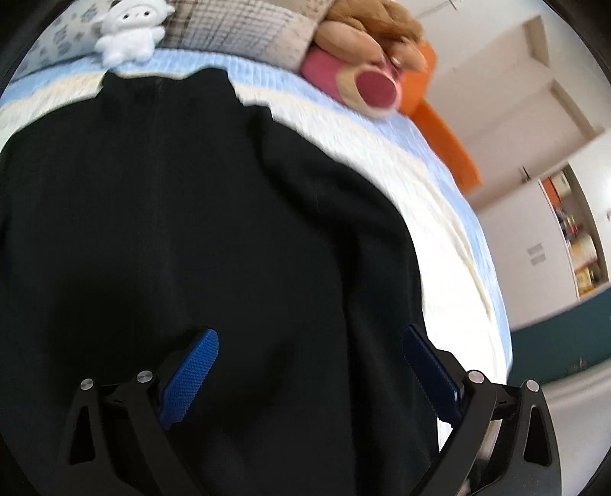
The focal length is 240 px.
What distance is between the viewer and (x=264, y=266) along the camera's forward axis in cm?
19.4

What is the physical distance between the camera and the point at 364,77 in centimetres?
44.3

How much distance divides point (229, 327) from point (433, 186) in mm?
624

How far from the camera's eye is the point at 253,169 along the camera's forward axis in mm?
228

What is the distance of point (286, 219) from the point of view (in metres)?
0.228

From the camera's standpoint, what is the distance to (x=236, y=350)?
16.1cm

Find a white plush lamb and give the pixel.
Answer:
[129,38]

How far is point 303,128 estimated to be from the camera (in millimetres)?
337

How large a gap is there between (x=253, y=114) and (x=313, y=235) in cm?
18.9

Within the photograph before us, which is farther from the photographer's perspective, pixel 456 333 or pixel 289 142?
pixel 456 333

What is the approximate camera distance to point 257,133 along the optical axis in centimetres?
25.0

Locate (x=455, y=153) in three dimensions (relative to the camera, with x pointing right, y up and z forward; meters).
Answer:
(0.589, 0.438, 0.741)

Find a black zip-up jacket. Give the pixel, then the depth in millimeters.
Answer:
[190,210], 171 millimeters

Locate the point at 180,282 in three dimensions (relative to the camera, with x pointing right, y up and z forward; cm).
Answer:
(-9.1, -1.5, 14.9)

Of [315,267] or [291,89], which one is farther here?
[291,89]

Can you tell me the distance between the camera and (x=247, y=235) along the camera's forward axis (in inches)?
7.70

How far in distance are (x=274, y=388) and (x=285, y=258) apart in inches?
4.42

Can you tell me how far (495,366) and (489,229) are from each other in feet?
4.523

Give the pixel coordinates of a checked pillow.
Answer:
[237, 27]

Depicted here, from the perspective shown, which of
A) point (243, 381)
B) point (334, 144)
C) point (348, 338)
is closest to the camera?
point (243, 381)
